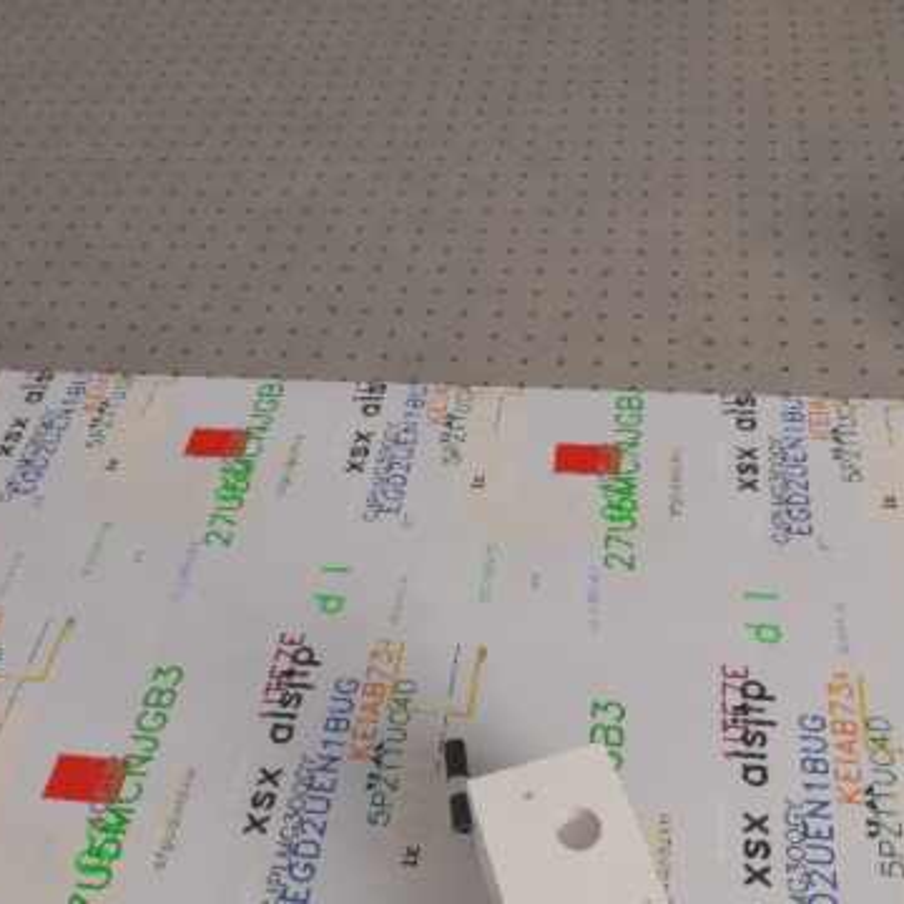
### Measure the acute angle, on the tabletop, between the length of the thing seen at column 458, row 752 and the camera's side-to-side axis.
roughly 84°

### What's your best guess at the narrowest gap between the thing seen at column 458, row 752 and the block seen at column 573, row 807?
roughly 1.2 centimetres

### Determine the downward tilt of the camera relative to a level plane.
roughly 46°

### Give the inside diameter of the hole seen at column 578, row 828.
roughly 1.8 centimetres

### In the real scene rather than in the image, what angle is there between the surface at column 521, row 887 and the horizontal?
roughly 0°

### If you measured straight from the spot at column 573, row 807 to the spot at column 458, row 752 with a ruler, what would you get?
roughly 10.2 centimetres

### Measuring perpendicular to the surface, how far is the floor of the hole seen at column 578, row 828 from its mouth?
roughly 1.0 centimetres

